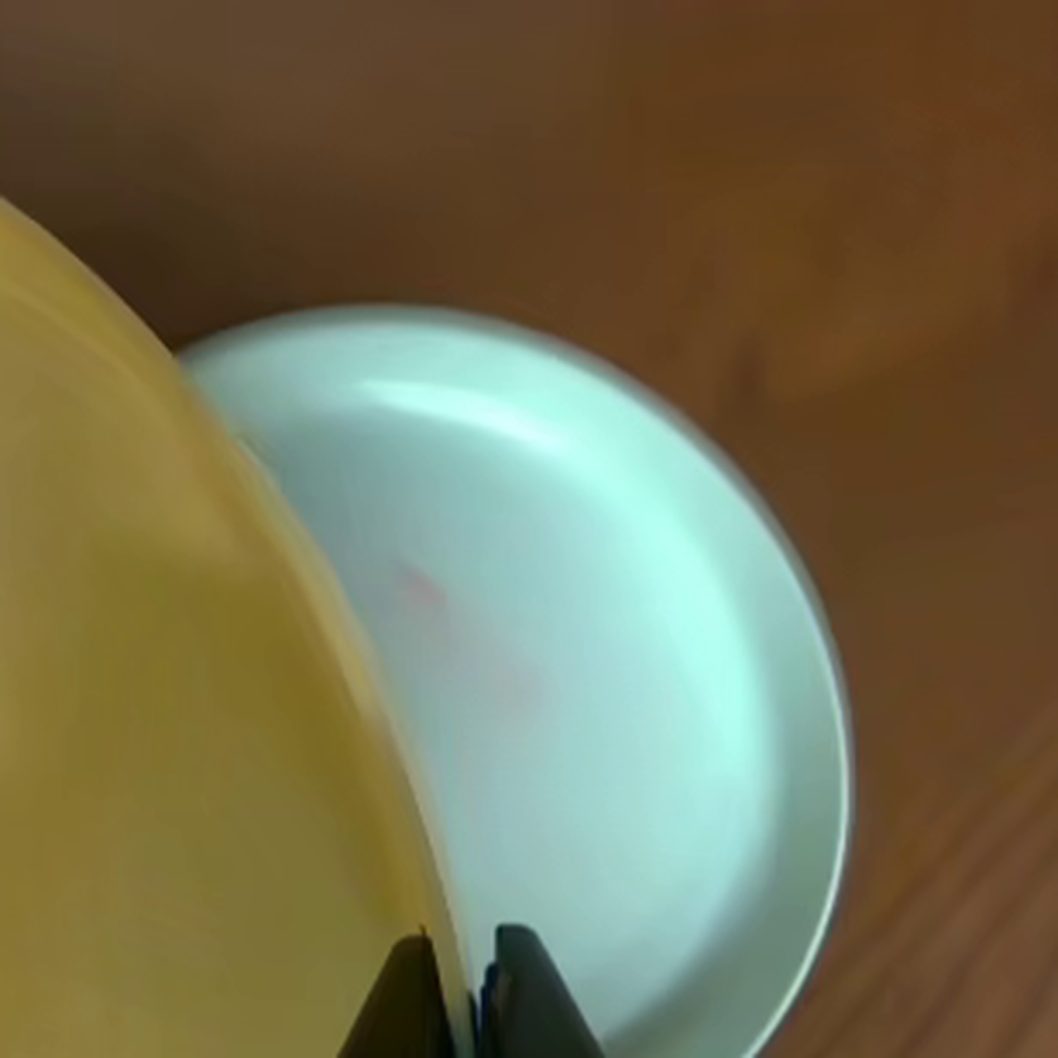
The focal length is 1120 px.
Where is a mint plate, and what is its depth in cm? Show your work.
Position in the image: (620, 688)
Edge pixels: (422, 311), (765, 1042)
Apparent size = √((765 − 422)² + (1042 − 311)²) = 807 px
Physical size ≈ 18.2 cm
Distance = focal length × physical size / apparent size = 1120 × 18.2 / 807 = 25.3 cm
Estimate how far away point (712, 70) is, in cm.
34.3
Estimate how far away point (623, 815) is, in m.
0.25
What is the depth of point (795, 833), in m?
0.26
